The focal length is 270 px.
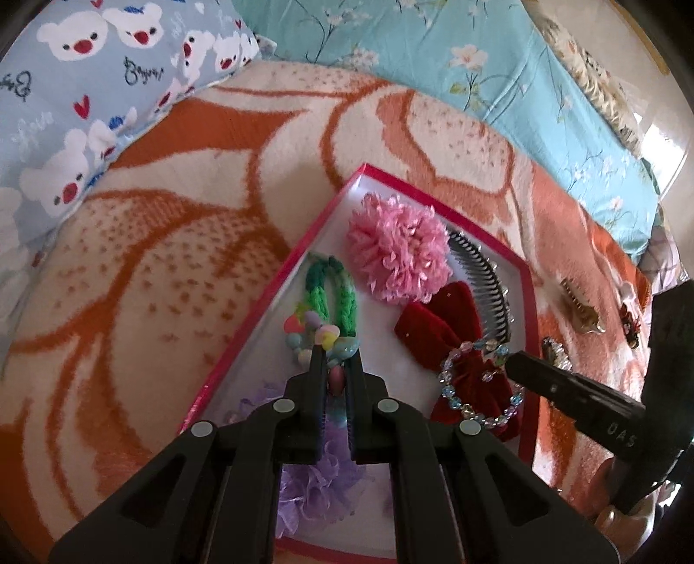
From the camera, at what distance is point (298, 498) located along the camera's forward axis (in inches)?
3.43

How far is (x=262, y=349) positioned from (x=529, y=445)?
198mm

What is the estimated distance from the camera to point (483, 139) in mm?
336

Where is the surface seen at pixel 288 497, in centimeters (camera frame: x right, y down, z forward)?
(-1.9, 8.9, 8.5)

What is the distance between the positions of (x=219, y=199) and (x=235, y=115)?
0.485ft

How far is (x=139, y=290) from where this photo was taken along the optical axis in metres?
0.141

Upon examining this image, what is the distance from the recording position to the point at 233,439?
0.066m

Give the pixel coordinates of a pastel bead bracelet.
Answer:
(323,336)

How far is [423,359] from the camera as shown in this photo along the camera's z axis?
16.5 cm

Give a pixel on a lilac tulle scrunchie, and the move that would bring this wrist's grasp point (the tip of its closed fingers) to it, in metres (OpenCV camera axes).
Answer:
[312, 486], offset (-0.009, 0.053, -0.037)

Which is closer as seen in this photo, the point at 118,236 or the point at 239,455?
the point at 239,455

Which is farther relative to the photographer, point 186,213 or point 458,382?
point 186,213

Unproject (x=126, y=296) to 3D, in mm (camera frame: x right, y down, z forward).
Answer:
(-134, 7, 135)

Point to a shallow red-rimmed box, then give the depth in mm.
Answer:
[527, 304], 214 mm

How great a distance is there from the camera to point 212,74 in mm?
251

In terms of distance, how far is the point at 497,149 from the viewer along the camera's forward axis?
33.9cm

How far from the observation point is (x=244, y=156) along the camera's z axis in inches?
9.12

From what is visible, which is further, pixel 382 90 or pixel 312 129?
pixel 382 90

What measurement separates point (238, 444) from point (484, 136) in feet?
1.569

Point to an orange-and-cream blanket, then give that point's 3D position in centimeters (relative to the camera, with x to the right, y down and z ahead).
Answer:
(152, 260), at (-12.4, -1.7, 15.3)

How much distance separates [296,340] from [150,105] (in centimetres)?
27.4

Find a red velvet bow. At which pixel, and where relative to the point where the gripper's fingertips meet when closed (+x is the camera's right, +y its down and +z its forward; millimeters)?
(451, 330), offset (82, -3, 42)

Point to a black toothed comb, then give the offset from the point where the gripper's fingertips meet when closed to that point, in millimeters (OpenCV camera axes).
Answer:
(486, 286), offset (129, -33, 71)
